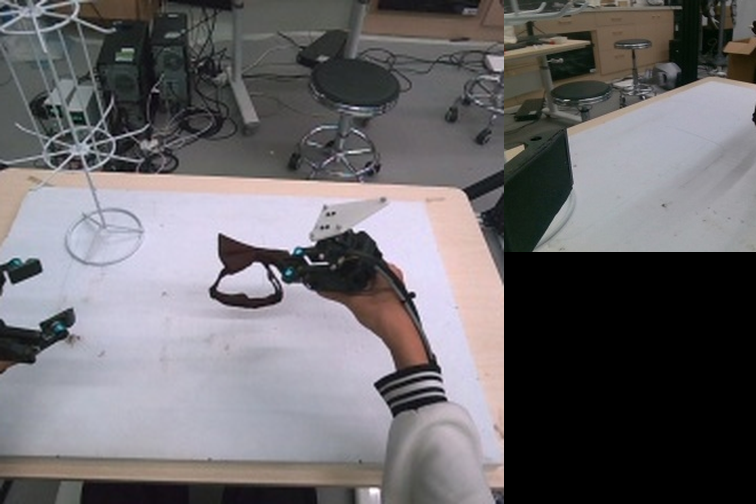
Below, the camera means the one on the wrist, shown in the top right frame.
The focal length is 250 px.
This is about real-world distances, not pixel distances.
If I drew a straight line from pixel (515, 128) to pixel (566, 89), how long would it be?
~0.972 m

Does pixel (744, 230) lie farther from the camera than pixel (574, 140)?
no

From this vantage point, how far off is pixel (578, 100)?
~1.273 m

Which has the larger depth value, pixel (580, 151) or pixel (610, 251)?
pixel (580, 151)

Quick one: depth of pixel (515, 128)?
~2.137 m

